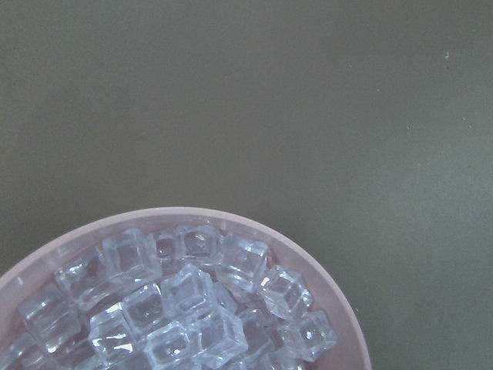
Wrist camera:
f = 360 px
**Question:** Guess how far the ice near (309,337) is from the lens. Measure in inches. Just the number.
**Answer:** 8

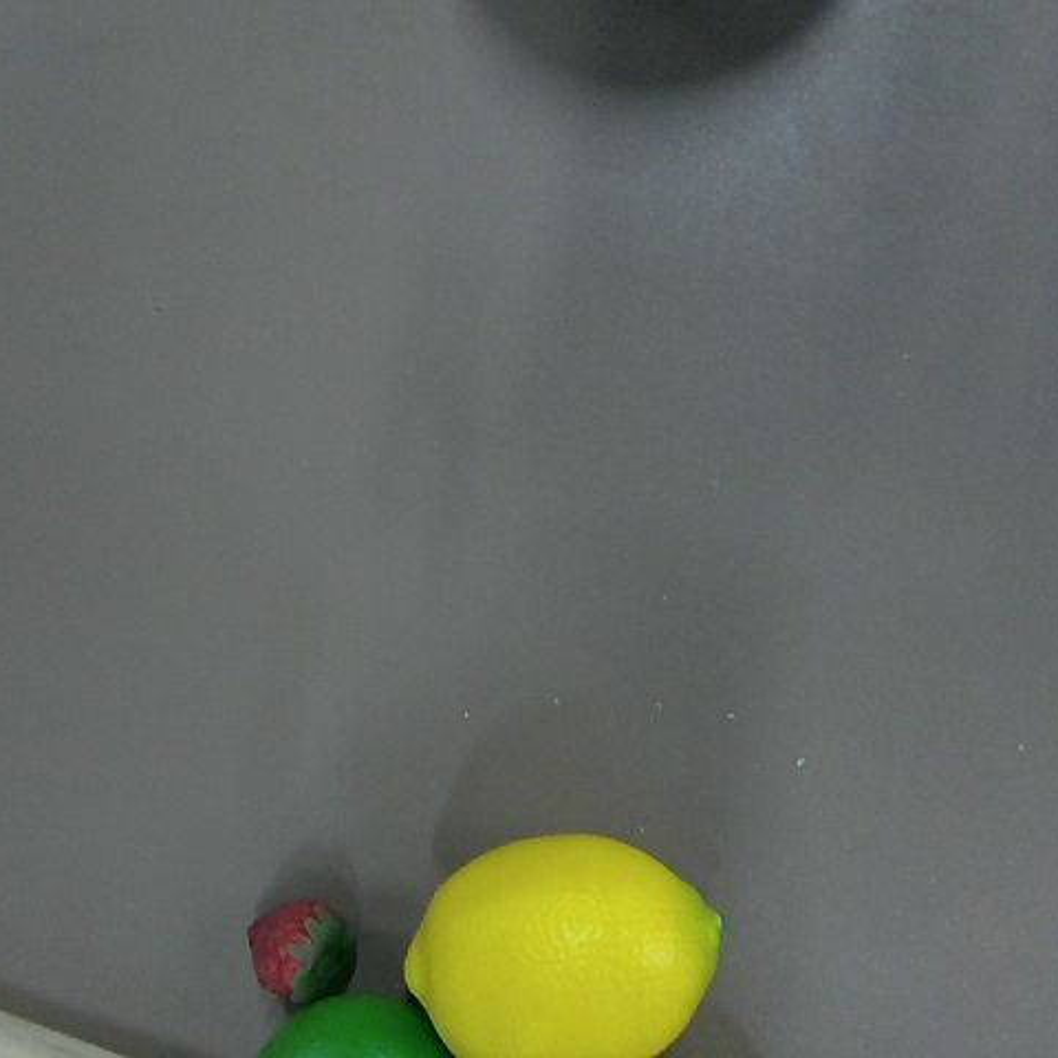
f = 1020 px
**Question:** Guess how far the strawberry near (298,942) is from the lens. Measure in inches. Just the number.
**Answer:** 13

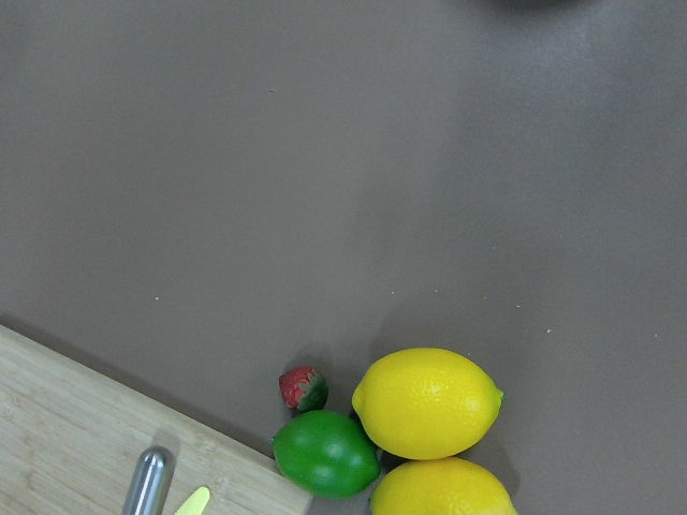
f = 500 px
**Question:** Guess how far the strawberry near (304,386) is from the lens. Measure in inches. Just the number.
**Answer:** 13

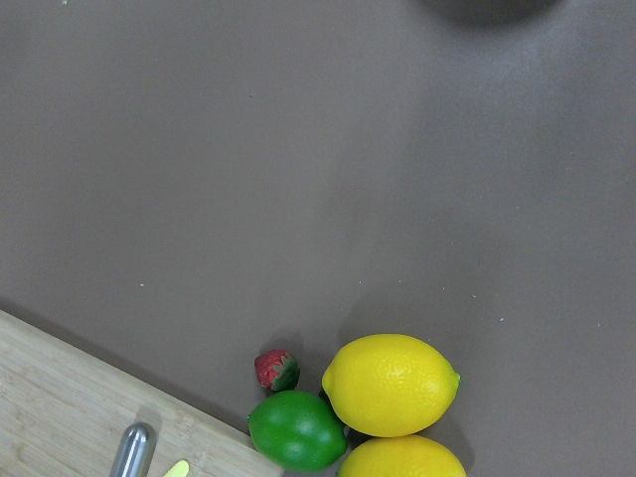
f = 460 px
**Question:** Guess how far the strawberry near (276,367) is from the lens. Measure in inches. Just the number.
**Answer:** 13

